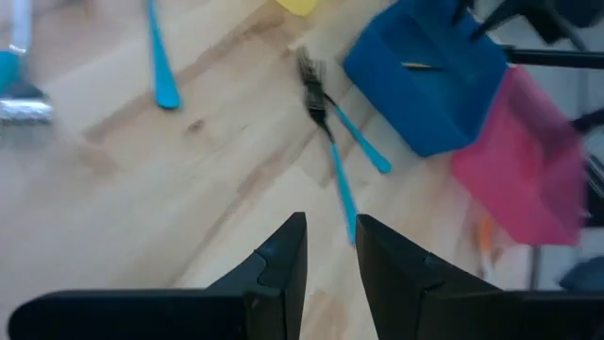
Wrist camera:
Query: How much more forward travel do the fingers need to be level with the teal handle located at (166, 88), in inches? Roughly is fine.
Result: Around 7 inches
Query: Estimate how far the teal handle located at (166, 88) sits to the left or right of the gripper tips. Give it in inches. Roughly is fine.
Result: Left by 5 inches
